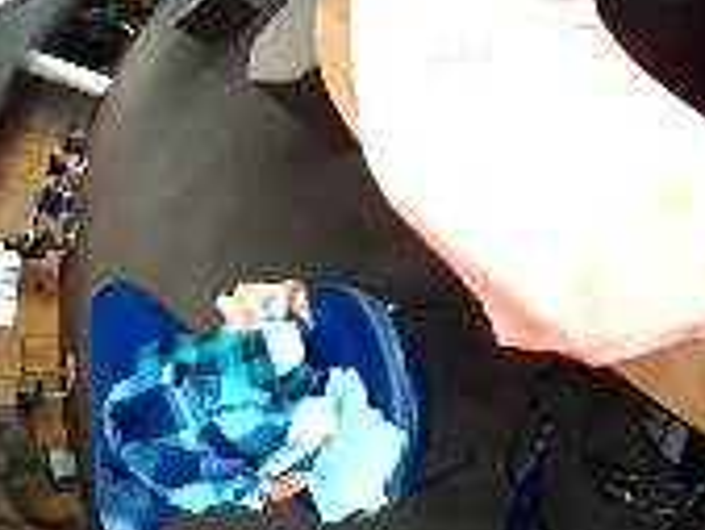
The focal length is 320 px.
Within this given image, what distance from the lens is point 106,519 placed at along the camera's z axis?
12.90 inches

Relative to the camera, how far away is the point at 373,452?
46.5 cm

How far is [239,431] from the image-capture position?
408 mm

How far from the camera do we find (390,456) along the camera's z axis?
460mm
